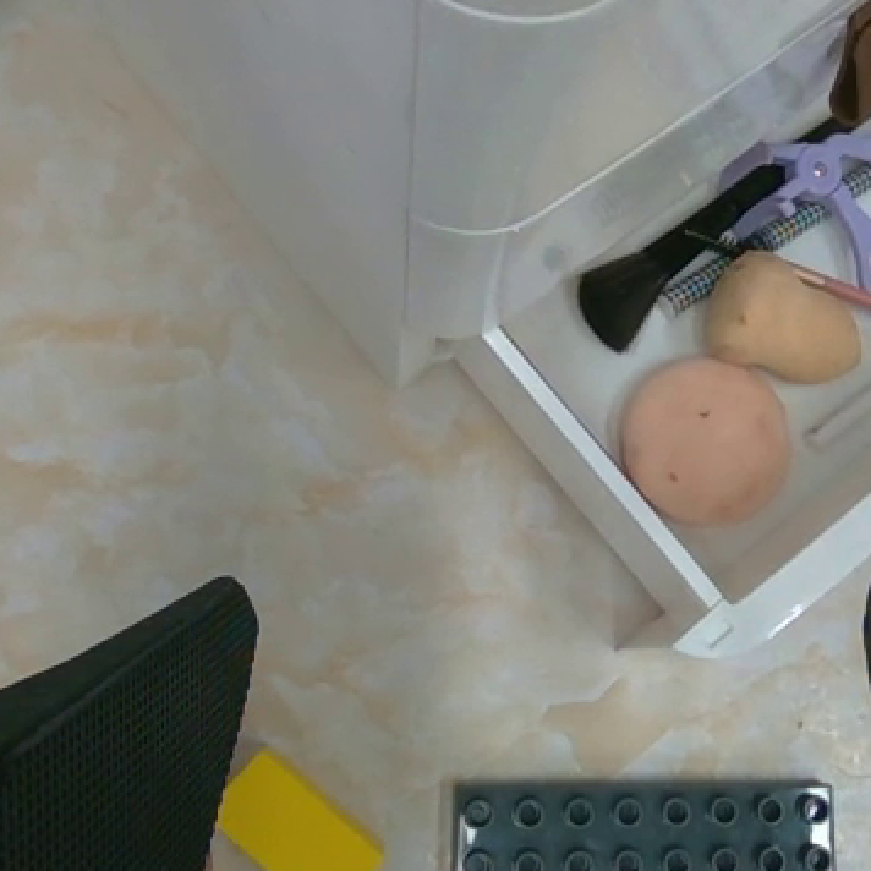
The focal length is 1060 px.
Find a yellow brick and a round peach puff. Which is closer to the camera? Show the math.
Yellow brick: at (299, 833), depth ≈ 31.3 cm
Round peach puff: at (703, 439), depth ≈ 35.5 cm
Compare the depths: 31.3 < 35.5
Closer: yellow brick
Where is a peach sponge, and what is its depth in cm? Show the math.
Pixel: (779, 321)
Endpoints: (710, 295), (859, 343)
Span in pixels = √((859 − 710)² + (343 − 295)²) = 157 px
Physical span ≈ 5.4 cm
Depth = focal length × physical span ÷ span in pixels = 1060 × 5.4 ÷ 157 = 36.5 cm
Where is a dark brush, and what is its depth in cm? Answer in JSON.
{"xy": [642, 299], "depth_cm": 36.3}
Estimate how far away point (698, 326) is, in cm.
37.6
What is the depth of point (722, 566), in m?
0.364
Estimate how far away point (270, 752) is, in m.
0.321
